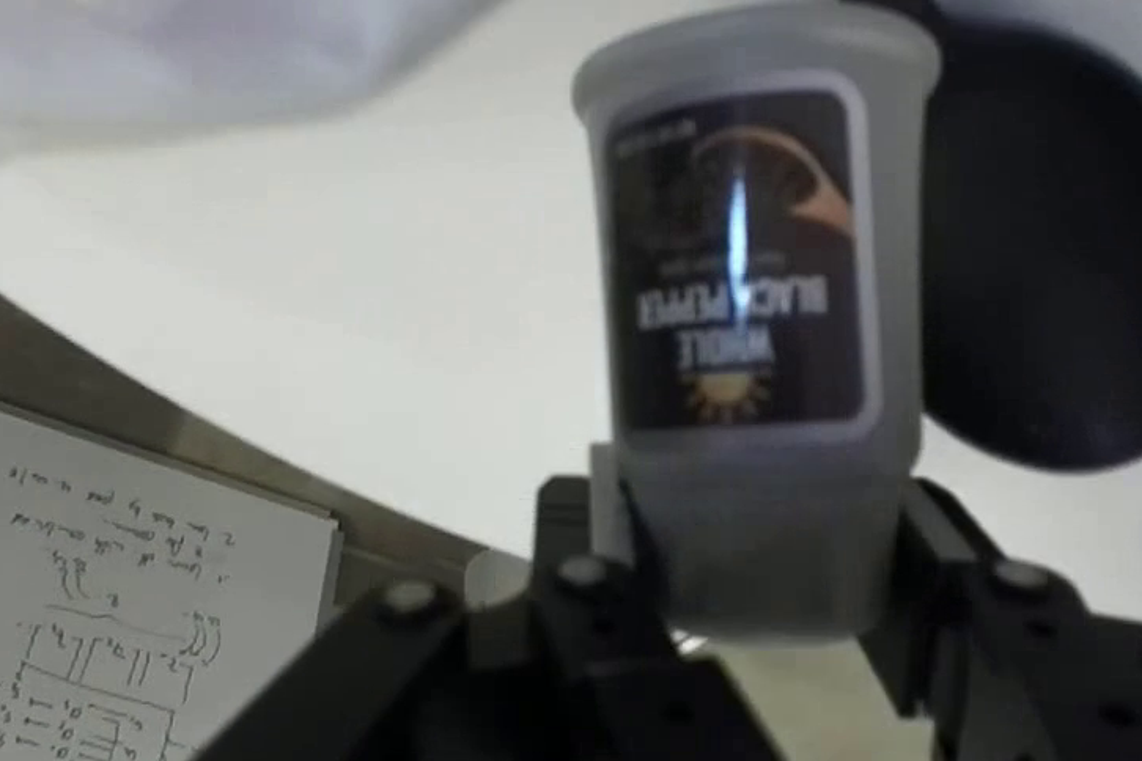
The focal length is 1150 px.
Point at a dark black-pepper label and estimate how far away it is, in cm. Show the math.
Pixel: (732, 200)
Opposite edges: (724, 98), (741, 423)
Size in the image = √((741 - 724)² + (423 - 98)²) = 325 px
Physical size ≈ 3.7 cm
Distance from the camera = focal length × physical size / size in the image = 1150 × 3.7 / 325 = 13.1 cm
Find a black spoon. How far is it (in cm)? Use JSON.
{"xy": [1081, 279], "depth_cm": 24.3}
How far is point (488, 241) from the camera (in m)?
0.280
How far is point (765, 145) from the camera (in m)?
0.128
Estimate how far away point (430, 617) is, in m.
0.117
